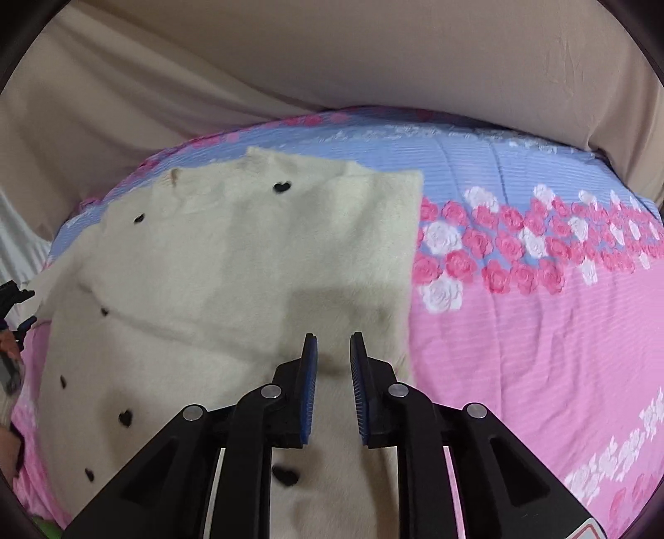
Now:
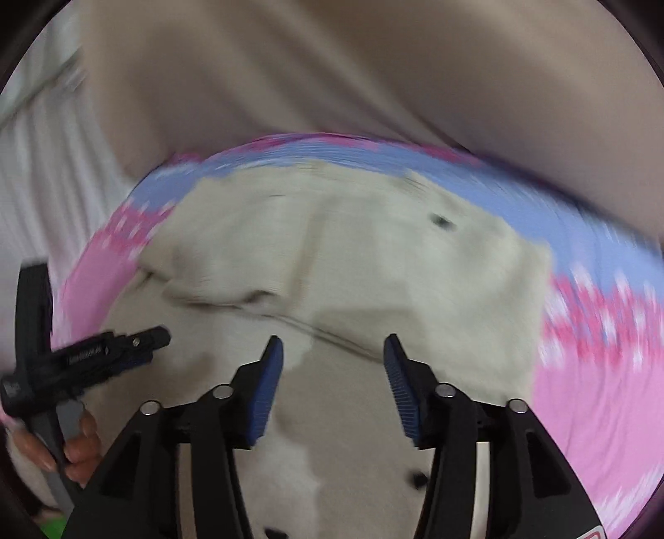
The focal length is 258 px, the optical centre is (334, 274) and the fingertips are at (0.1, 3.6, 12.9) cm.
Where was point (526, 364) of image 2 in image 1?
[394, 314]
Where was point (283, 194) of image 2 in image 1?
[143, 213]
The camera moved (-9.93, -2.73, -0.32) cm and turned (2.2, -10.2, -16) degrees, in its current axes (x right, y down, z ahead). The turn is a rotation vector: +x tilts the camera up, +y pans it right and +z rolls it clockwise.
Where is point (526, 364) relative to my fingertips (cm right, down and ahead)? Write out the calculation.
In image 1: (394, 314)
Lens distortion: too large to triangulate
Depth ≈ 15.9 cm
Right of the camera ≈ 15.8 cm
Down from the camera ≈ 7.4 cm
Offset = (right, down, depth) - fingertips = (15.8, 7.4, 15.9) - (0.1, 3.6, 12.9) = (15.7, 3.8, 3.0) cm
Would the fingertips close on that exact spot? no
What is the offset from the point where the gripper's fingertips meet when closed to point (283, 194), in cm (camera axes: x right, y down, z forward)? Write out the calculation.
In image 1: (143, 213)
Lens distortion: too large to triangulate
Depth ≈ 28.4 cm
Right of the camera ≈ -5.9 cm
Down from the camera ≈ -9.3 cm
Offset = (right, down, depth) - fingertips = (-5.9, -9.3, 28.4) - (0.1, 3.6, 12.9) = (-6.0, -12.9, 15.5) cm
Would the fingertips close on that exact spot? no
